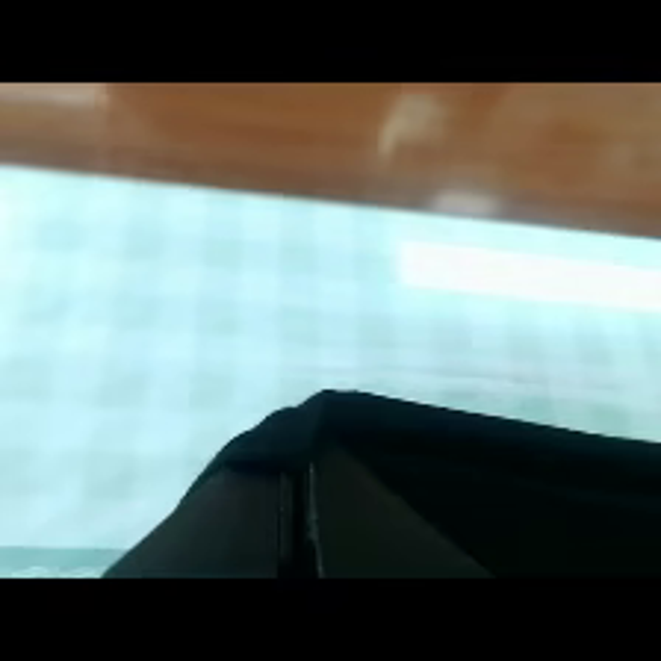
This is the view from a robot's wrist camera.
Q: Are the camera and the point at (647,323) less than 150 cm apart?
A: yes
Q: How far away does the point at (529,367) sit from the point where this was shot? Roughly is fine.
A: 71 cm
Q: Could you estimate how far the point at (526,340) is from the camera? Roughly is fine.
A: 72 cm
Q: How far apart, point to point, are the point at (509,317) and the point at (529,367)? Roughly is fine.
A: 6 cm
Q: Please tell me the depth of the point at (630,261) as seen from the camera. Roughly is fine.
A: 81 cm
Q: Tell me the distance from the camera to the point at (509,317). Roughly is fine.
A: 73 cm
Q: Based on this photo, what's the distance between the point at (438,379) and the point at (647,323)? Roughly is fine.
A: 26 cm
